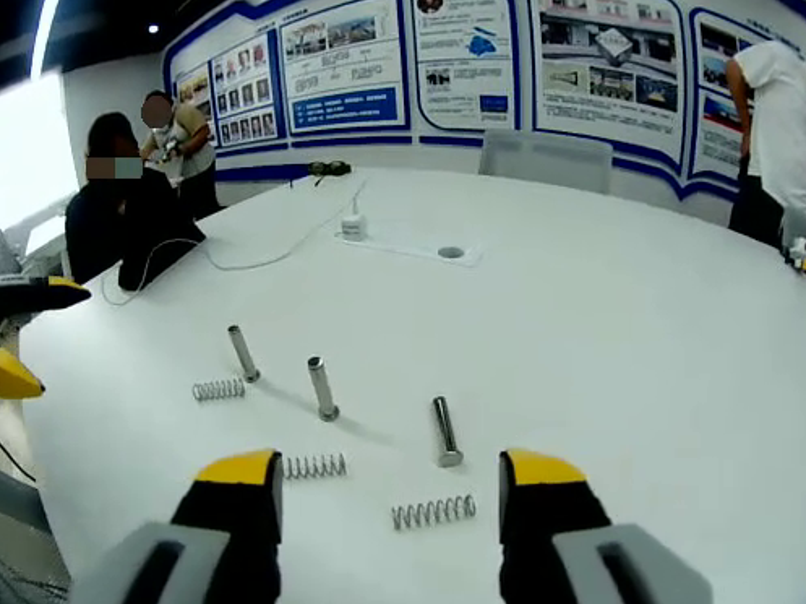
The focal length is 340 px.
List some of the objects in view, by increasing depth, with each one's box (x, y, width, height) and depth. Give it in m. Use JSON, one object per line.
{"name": "metal spring", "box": [391, 495, 86, 36], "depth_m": 0.183}
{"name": "metal pin", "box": [433, 396, 31, 72], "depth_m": 0.207}
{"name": "metal spring", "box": [282, 453, 65, 26], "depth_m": 0.216}
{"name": "metal pin", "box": [308, 356, 31, 66], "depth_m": 0.254}
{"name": "metal spring", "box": [193, 377, 52, 24], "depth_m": 0.286}
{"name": "metal pin", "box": [227, 325, 34, 58], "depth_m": 0.293}
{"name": "black laptop", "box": [118, 169, 88, 122], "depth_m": 0.551}
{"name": "gray chair", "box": [480, 130, 133, 65], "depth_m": 0.870}
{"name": "sunglasses", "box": [308, 161, 44, 26], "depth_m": 1.084}

